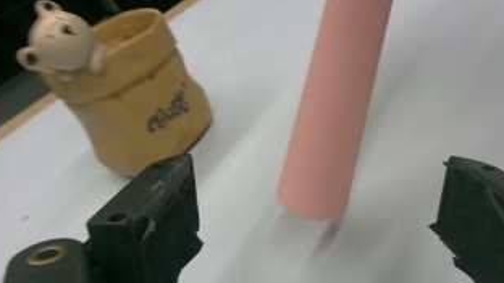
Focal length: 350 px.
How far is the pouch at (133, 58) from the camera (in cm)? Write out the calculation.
True size ≈ 7.5 cm
Opposite edges: (71, 111), (169, 29)
Size in the image = √((169 - 71)² + (111 - 29)²) = 128 px
Depth = focal length · true size / size in the image = 350 · 7.5 / 128 = 20.5 cm
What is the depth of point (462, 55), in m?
0.239
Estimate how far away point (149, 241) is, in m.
0.078
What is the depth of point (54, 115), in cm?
34.3
